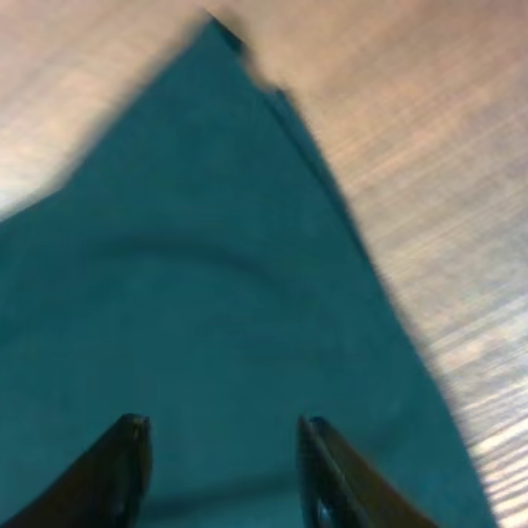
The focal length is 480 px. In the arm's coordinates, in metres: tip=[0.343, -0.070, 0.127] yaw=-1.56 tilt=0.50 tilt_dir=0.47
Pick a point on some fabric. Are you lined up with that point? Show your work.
Fabric: at (170, 299)
Where the gripper would land: (290, 342)
Offset right in the image ≈ -0.059 m
Offset up in the image ≈ 0.019 m
Image right, in the arm's axes = (cos(yaw), sin(yaw)) = (cos(-1.56), sin(-1.56)) = (0.011, -1.000)
Image up, in the arm's axes = (-sin(yaw), cos(yaw)) = (1.000, 0.011)
Move = offset right · image right + offset up · image up = -0.059 · (0.011, -1.000) + 0.019 · (1.000, 0.011) = (0.018, 0.059) m
New position = tip + move = (0.343, -0.070) + (0.018, 0.059) = (0.361, -0.011) m
Distance to move = √(0.018² + 0.059²) = 0.062 m
Lined up (within 0.02 m)? 0.062 ≥ 0.02, so no
